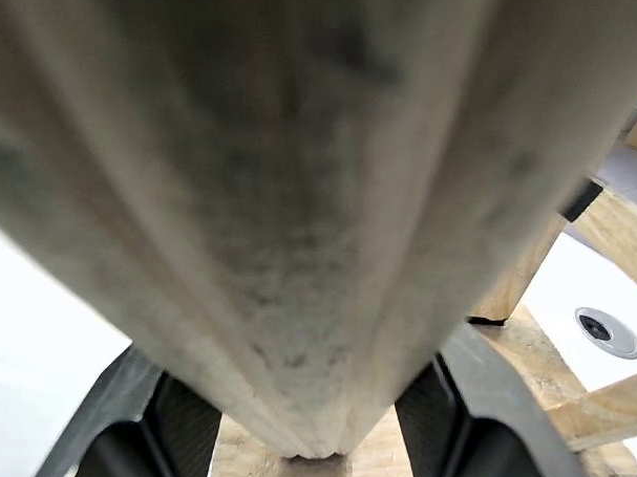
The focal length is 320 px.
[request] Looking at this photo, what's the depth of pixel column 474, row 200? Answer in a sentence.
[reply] Relative to the camera, pixel column 474, row 200 sits at a depth of 4.3 cm.
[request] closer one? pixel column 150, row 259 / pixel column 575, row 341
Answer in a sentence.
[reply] Of pixel column 150, row 259 and pixel column 575, row 341, the shallower in depth is pixel column 150, row 259.
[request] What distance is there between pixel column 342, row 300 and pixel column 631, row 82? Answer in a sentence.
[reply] Measured in 3D, the distance from pixel column 342, row 300 to pixel column 631, row 82 is 4.3 cm.
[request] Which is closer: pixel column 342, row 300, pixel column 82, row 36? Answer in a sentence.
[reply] Comparing how far pixel column 342, row 300 and pixel column 82, row 36 are from the camera, the nearer is pixel column 82, row 36.
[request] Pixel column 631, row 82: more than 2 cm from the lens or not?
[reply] yes
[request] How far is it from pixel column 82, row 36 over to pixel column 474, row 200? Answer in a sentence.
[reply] The distance from pixel column 82, row 36 to pixel column 474, row 200 is 4.7 cm.
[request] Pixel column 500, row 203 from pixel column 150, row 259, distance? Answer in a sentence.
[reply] As the crow flies, pixel column 500, row 203 to pixel column 150, row 259 is 4.8 cm.
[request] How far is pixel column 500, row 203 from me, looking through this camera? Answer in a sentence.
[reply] The estimated depth of pixel column 500, row 203 from the camera is 4.3 cm.
